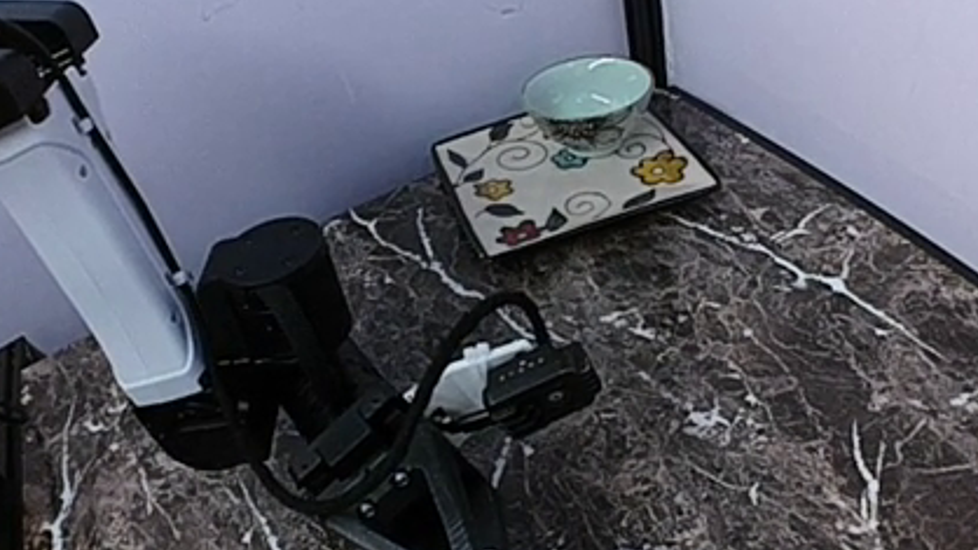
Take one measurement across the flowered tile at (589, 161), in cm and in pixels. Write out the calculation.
True size ≈ 20.8 cm
Edges: (454, 203), (674, 136)
Size in the image = √((674 - 454)² + (203 - 136)²) = 230 px
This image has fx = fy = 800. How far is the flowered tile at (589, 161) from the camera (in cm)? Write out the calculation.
Depth = focal length · true size / size in the image = 800 · 20.8 / 230 = 72.3 cm
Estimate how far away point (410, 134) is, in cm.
78.4
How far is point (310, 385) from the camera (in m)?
0.403
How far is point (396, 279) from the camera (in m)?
0.647
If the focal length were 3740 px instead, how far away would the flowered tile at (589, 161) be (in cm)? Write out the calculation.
Depth = focal length · true size / size in the image = 3740 · 20.8 / 230 = 338.2 cm
